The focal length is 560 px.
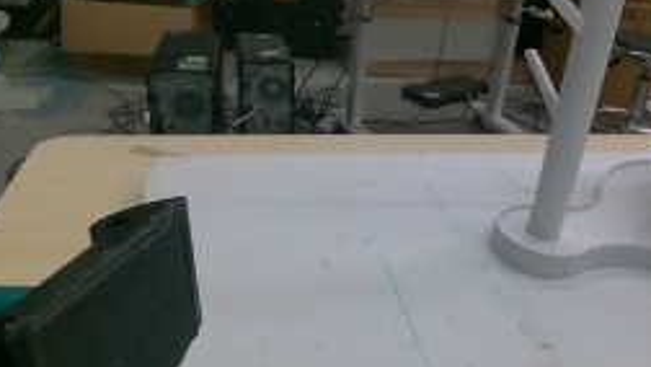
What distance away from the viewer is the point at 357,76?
1.88 meters

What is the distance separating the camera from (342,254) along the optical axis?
0.32 m

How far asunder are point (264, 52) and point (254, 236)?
57.20 inches

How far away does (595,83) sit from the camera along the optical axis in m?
0.27

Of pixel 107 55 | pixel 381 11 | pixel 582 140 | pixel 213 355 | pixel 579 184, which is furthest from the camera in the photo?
pixel 107 55

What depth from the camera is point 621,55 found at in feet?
5.87

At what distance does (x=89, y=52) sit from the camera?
7.747ft

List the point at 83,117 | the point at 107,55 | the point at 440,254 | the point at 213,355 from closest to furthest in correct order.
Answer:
the point at 213,355
the point at 440,254
the point at 83,117
the point at 107,55

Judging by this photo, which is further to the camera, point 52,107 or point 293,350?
point 52,107

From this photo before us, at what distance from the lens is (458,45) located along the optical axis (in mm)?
2008

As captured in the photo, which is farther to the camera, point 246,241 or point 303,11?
point 303,11

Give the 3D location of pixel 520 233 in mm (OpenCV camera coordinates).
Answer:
(114, 29, 316)

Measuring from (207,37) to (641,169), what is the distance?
5.078 ft

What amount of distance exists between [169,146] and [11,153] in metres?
1.58

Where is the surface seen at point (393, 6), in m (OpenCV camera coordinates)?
(0.236, -0.602, 1.903)

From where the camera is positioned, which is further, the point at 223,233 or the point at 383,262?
the point at 223,233

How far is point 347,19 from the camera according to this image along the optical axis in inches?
107.60

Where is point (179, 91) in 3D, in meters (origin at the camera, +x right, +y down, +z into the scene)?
(-0.361, -0.231, 1.488)

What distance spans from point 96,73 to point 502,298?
2.46 meters

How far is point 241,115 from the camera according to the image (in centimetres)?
171.9

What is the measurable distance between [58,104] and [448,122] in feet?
4.72

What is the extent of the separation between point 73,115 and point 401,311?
204.6 centimetres

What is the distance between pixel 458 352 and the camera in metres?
0.25
